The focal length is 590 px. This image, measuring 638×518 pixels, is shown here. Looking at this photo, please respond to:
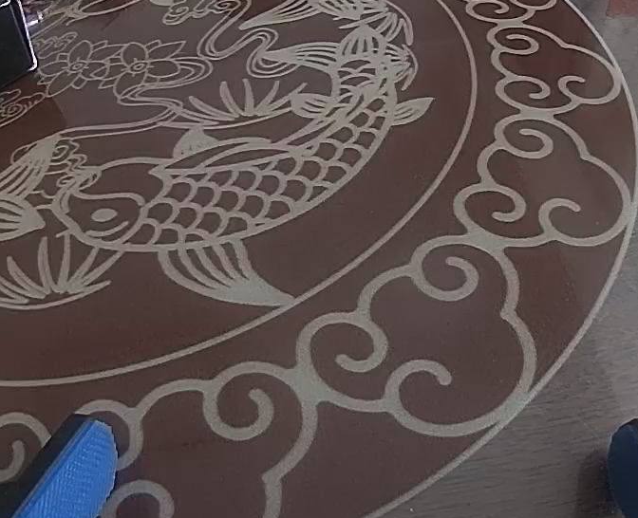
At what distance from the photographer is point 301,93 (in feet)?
0.581

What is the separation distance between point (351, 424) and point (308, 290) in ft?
0.111

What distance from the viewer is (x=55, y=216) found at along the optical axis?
15.3 cm

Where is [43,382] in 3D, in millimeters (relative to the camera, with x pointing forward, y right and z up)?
(124, -65, -29)

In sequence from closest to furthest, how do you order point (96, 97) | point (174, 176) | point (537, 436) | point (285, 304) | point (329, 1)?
point (537, 436) < point (285, 304) < point (174, 176) < point (96, 97) < point (329, 1)

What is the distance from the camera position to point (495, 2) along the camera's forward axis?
0.208 metres

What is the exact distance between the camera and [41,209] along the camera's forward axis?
0.510 feet

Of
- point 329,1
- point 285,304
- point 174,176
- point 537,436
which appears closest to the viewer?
point 537,436

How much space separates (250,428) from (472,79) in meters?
0.128

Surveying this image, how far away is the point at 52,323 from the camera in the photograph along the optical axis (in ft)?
0.437

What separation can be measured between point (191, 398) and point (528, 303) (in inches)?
3.10

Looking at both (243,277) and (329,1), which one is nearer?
(243,277)

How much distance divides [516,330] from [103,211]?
111mm

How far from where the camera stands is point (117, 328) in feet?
0.432

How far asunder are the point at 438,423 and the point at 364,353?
22mm

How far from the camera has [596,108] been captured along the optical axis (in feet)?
0.553

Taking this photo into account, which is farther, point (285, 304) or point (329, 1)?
point (329, 1)

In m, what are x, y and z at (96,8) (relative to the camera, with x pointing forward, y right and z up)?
(0.222, -0.097, 0.107)

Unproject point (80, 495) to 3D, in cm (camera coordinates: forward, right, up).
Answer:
(9.6, -4.5, -4.4)

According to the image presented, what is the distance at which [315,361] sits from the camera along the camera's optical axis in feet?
0.409

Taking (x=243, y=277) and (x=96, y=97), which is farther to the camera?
(x=96, y=97)

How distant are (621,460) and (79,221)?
5.70 inches

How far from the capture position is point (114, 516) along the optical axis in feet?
0.348
